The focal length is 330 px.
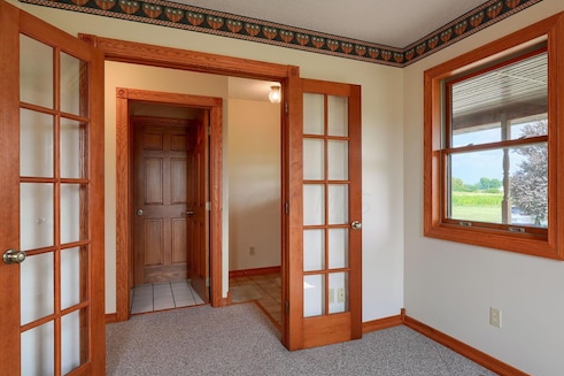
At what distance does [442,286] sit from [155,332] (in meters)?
2.45

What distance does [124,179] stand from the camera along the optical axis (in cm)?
321

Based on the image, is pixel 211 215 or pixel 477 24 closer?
pixel 477 24

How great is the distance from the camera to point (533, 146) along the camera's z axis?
2089 mm

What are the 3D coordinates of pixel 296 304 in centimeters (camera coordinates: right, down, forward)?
(12, 90, 255)

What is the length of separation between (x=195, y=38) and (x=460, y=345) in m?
2.98

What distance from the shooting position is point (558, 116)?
6.07 ft

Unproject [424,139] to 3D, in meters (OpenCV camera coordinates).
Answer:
(1.22, -0.41, 2.83)

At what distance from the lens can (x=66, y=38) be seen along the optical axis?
6.17 feet

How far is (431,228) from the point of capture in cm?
275

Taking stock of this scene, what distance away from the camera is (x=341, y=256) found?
9.13ft

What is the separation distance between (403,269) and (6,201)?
2.88 metres

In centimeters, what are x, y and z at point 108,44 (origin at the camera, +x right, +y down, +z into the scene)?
(-109, -90, 221)

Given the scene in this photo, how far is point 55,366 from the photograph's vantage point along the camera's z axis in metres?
1.77

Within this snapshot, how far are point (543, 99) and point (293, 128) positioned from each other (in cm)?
164

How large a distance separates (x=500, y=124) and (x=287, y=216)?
5.46 ft

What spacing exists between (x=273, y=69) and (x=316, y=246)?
1433 millimetres

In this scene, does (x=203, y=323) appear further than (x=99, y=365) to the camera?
Yes

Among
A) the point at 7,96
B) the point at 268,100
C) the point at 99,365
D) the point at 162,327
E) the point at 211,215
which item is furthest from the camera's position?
the point at 268,100

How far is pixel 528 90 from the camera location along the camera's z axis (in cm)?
215

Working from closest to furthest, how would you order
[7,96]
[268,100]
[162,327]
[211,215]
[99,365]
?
[7,96] < [99,365] < [162,327] < [211,215] < [268,100]

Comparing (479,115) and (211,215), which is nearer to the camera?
(479,115)

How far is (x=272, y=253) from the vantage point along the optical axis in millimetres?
5162
